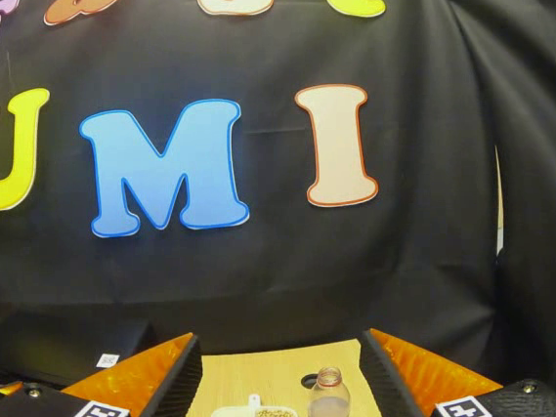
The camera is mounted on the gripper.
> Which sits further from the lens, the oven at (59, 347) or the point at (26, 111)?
point at (26, 111)
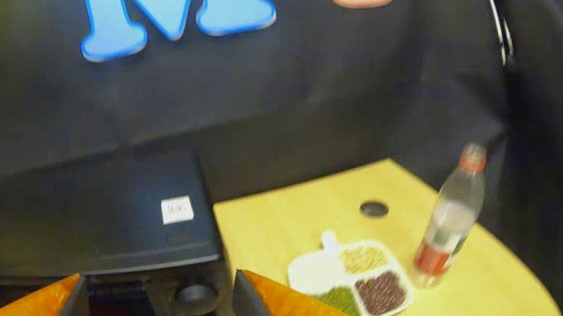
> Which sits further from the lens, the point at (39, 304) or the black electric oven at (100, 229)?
black electric oven at (100, 229)
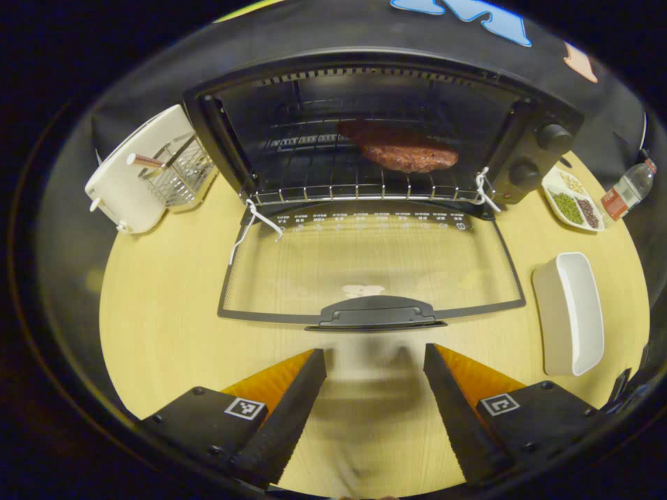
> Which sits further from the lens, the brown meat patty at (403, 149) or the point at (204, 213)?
point at (204, 213)
